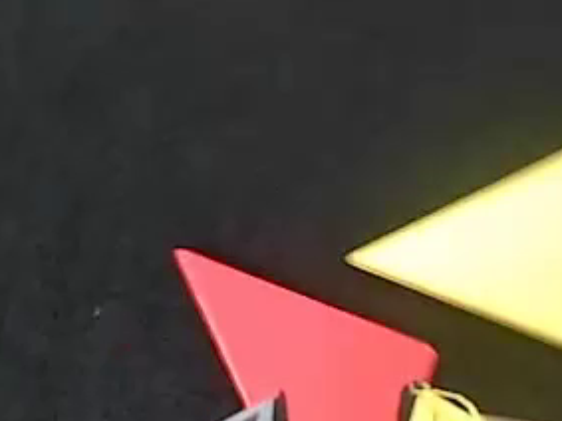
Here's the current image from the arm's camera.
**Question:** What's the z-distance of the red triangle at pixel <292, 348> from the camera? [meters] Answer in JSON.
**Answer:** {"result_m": 0.215}

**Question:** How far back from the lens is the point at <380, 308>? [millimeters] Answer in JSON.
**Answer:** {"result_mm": 220}

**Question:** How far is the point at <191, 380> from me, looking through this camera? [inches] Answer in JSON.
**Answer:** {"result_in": 8.3}

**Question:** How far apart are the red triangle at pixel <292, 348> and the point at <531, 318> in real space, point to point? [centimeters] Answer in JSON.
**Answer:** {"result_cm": 6.2}

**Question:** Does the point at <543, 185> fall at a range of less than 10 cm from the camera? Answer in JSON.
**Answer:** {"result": false}

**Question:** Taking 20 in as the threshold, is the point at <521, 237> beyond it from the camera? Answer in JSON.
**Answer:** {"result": false}

